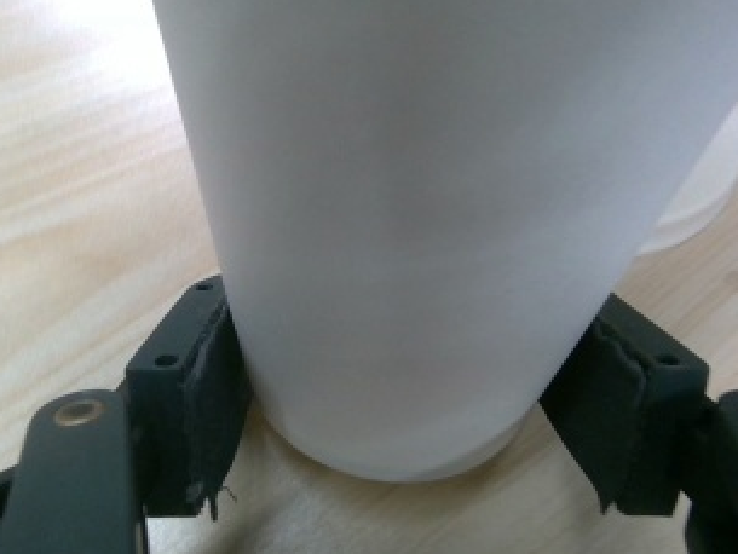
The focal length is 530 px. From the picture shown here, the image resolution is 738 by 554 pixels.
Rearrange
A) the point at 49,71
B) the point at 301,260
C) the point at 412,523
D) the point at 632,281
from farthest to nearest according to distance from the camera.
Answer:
the point at 49,71
the point at 632,281
the point at 412,523
the point at 301,260

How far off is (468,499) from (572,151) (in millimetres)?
82

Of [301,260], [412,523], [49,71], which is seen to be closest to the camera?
[301,260]

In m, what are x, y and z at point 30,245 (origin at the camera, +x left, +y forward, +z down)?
(0.084, 0.126, -0.008)

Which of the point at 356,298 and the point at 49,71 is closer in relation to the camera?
the point at 356,298

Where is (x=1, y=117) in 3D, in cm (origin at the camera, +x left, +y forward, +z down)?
(10.8, 14.7, -4.7)

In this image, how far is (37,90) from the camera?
154 millimetres

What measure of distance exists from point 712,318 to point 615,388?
0.250 feet

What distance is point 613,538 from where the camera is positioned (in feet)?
0.340

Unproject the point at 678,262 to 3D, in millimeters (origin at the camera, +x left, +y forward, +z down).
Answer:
(-80, 140, -4)

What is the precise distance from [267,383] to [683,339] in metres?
0.102

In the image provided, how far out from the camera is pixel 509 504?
0.105m

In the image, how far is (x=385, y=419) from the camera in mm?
73

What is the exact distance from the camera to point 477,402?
7.3cm

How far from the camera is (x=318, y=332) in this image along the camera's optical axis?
62 mm

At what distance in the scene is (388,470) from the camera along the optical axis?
0.288 feet

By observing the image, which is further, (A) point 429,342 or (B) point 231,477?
(B) point 231,477

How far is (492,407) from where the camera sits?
0.248ft

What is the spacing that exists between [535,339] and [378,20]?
4.3 cm

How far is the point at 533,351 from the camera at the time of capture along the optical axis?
0.221 ft

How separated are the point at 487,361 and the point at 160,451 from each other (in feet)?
0.143

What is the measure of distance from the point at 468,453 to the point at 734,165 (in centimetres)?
13.3

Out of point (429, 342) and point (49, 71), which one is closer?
point (429, 342)
